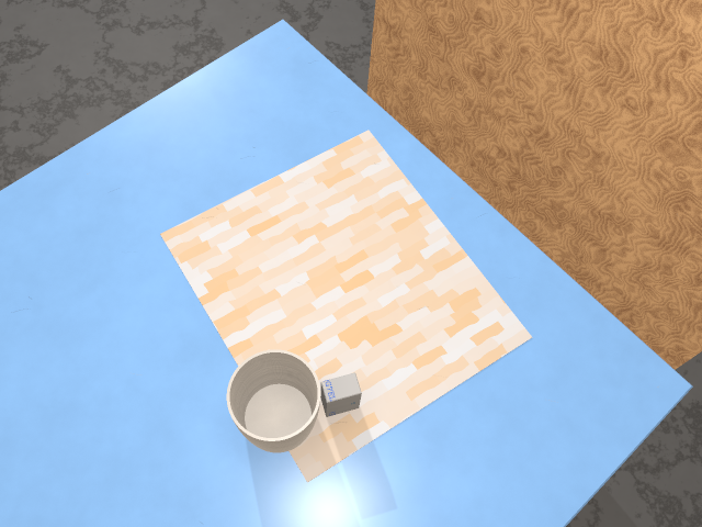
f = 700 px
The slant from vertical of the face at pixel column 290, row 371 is 5°.
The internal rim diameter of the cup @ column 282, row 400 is 0.08 metres.
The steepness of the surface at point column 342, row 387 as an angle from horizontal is 0°.
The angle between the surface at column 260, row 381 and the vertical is 7°.
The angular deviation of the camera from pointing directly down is 27°.
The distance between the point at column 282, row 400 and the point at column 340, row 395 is 0.08 metres.
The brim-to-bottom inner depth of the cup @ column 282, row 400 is 0.08 metres.
